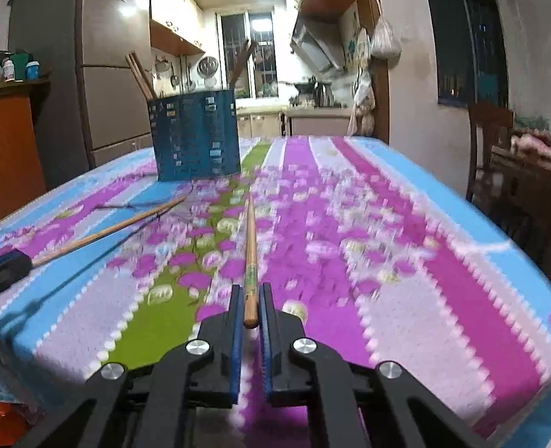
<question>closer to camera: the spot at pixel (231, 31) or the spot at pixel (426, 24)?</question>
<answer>The spot at pixel (426, 24)</answer>
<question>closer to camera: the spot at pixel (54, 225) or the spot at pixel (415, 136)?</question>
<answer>The spot at pixel (54, 225)</answer>
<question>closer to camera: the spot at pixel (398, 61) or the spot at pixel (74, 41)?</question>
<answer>The spot at pixel (74, 41)</answer>
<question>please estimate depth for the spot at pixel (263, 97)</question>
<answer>Roughly 3.47 metres</answer>
